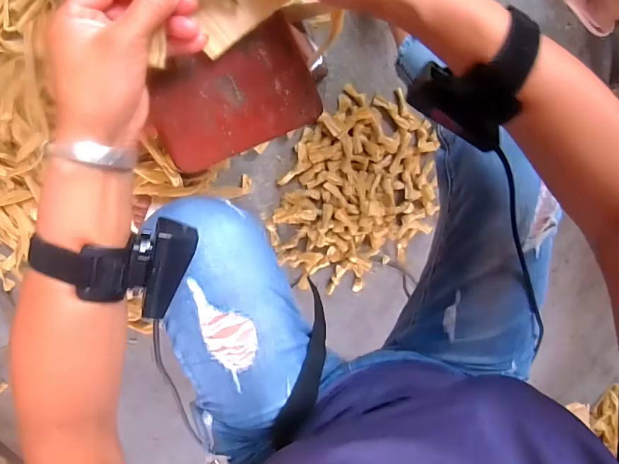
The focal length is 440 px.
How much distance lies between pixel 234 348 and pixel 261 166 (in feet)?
1.53

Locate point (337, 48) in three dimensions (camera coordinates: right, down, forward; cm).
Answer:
(5.8, -30.7, 69.5)

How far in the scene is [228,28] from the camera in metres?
0.27

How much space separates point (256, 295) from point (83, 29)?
0.24 metres

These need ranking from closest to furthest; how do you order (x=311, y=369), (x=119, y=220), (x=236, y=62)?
(x=119, y=220) → (x=236, y=62) → (x=311, y=369)

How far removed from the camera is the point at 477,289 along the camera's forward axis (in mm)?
403

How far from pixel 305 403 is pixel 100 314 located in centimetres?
24.1

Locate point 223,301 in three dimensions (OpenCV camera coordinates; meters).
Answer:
(-0.066, 0.054, 0.328)

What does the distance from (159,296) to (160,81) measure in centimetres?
15.3

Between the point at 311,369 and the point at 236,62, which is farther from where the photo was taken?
the point at 311,369

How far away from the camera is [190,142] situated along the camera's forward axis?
30.3 cm

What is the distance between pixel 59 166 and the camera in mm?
214

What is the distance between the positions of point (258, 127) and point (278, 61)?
0.05 meters

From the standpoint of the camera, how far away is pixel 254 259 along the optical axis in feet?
1.14

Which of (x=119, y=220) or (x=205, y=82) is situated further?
(x=205, y=82)

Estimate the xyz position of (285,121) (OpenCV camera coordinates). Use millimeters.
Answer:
(-16, -80, 308)

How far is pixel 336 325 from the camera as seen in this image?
0.96 m

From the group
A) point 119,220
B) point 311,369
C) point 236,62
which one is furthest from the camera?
point 311,369

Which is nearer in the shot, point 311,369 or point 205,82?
point 205,82

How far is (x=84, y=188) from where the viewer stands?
222 mm

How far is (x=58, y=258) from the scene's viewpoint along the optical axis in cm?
22.3

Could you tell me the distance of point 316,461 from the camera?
0.24 m

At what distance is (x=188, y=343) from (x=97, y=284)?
12.9 centimetres
